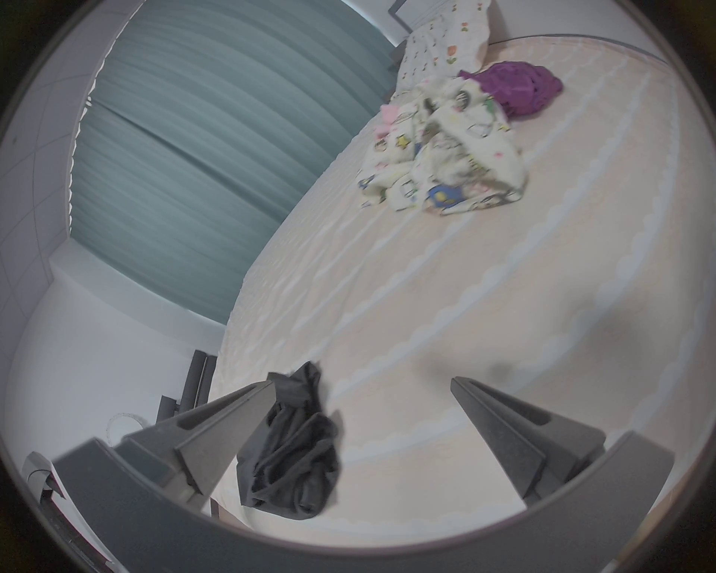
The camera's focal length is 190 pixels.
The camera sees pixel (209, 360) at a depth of 186.0 cm.
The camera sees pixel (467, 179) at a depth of 17.9 cm.
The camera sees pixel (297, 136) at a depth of 114.0 cm.
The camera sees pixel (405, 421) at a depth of 14.4 cm.
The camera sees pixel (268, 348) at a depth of 42.0 cm.
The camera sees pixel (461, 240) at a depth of 18.5 cm.
